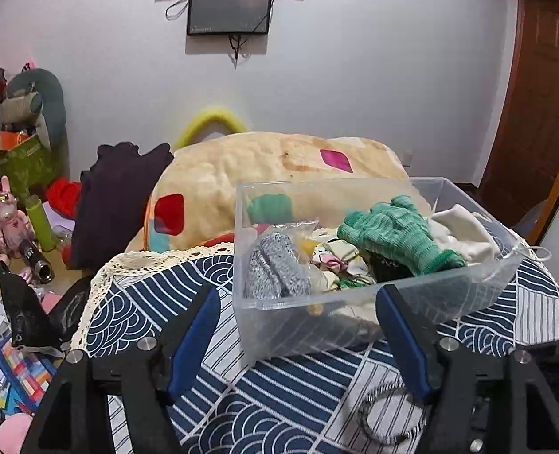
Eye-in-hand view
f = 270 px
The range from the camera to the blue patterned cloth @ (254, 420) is 5.9 in.
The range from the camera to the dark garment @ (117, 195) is 21.6 in.
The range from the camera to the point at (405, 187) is 11.6 in.
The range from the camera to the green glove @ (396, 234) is 7.9 in.
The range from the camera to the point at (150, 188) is 23.2 in.
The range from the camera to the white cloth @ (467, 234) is 8.0 in.
